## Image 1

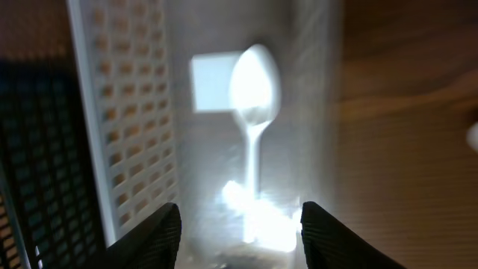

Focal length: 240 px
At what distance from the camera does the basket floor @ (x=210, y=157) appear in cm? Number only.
21.9
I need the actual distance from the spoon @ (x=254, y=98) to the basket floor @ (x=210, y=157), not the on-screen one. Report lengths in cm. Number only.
6.7
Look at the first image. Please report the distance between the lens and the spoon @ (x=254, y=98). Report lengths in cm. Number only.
19.9
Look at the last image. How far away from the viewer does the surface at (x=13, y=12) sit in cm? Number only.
22.9
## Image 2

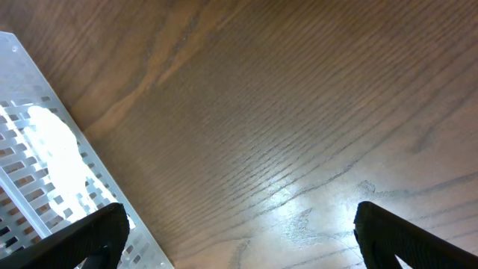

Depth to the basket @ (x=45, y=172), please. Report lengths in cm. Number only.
21.0
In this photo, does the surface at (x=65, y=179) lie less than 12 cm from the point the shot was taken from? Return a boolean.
false
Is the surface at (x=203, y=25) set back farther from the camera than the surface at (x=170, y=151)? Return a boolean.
false
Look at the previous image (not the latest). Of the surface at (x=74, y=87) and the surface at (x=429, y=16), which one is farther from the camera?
surface at (x=74, y=87)
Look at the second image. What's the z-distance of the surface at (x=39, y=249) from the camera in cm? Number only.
6.0
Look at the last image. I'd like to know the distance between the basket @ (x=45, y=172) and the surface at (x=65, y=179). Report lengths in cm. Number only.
1.9
